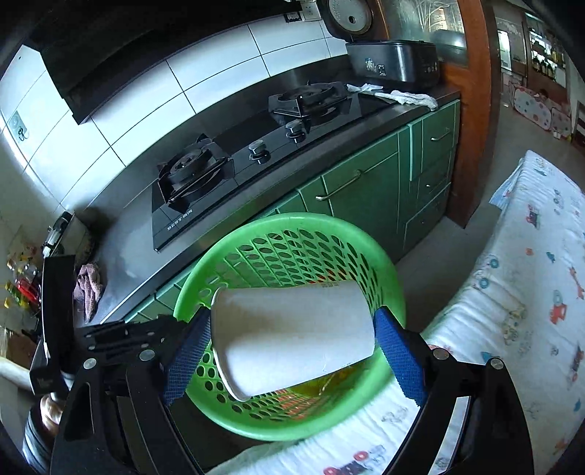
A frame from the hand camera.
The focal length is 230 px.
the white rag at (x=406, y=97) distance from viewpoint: 0.472 m.
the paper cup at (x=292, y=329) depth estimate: 0.110 m.
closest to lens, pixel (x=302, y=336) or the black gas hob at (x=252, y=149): Pixel (x=302, y=336).
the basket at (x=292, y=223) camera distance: 0.297 m.
